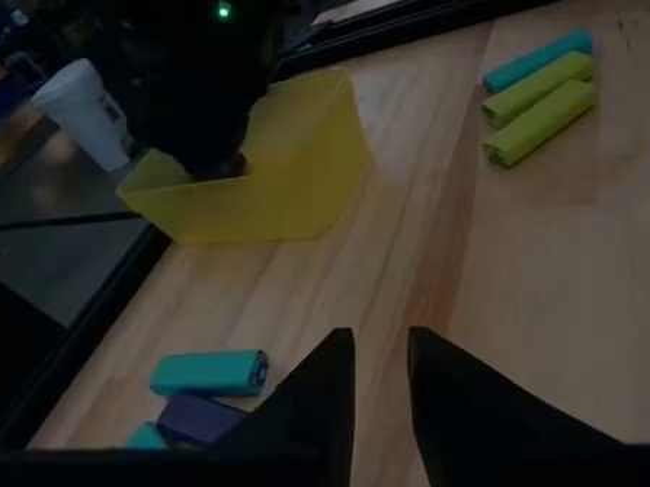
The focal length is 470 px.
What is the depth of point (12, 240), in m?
3.136
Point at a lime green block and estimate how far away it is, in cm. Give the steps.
Pixel: (505, 106)
Opposite edges: (486, 117), (592, 58)
Span in pixels = √((592 − 486)² + (117 − 58)²) = 121 px
Actual span ≈ 7.9 cm
Distance = focal length × actual span / span in pixels = 470 × 7.9 / 121 = 30.7 cm
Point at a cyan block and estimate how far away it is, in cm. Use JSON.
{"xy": [576, 41], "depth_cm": 33.5}
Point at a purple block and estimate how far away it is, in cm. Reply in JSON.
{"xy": [198, 419], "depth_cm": 25.5}
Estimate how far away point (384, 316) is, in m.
0.266
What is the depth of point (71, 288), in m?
2.275
